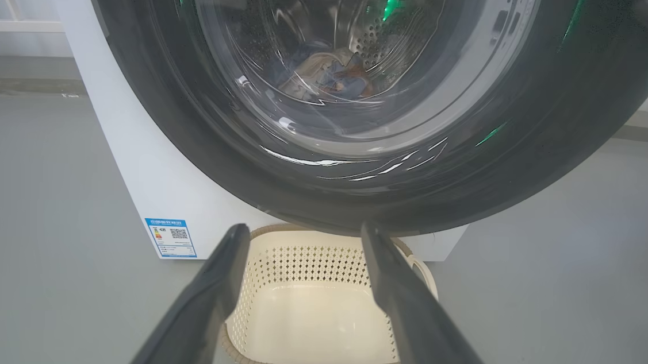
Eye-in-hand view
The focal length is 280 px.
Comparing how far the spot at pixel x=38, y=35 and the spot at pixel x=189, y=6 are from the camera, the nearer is the spot at pixel x=189, y=6.
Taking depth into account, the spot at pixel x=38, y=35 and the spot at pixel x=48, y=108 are 0.30m apart.
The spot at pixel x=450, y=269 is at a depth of 0.61m.
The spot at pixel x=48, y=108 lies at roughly 0.81m from the camera.
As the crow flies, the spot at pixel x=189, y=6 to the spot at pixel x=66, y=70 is 0.98m.
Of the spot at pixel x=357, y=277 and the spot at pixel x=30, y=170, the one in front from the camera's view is the spot at pixel x=357, y=277.
